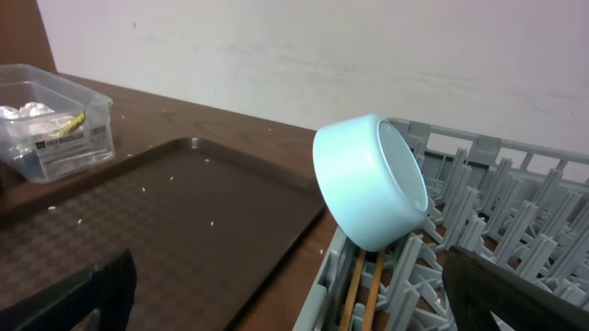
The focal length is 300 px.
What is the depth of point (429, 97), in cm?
53.5
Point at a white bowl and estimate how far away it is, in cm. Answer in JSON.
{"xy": [366, 169], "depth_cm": 21.1}
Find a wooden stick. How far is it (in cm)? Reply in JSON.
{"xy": [348, 307], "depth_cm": 25.4}
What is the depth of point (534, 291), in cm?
6.7
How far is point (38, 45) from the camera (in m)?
0.84
